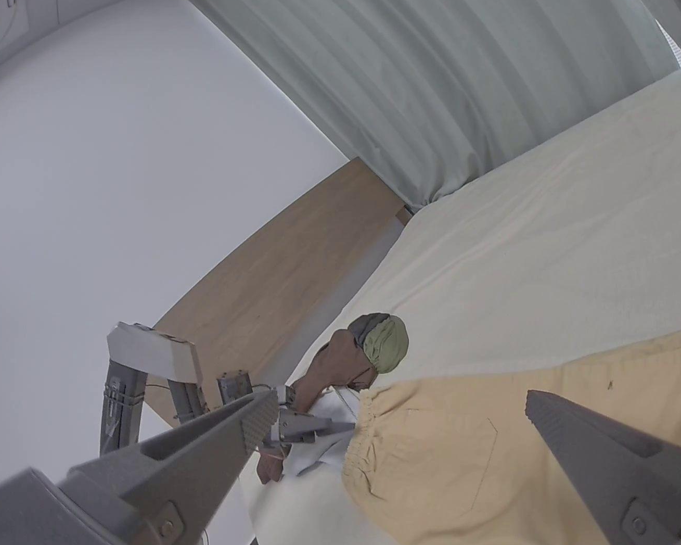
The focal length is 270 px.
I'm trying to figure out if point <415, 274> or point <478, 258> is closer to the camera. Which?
point <478, 258>
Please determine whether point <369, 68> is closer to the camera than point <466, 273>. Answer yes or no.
no
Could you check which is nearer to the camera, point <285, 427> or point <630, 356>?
point <630, 356>
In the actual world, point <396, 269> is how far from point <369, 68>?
95.3 centimeters
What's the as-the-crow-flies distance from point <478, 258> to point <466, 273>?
4.9 centimeters
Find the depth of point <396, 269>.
97.2 centimeters
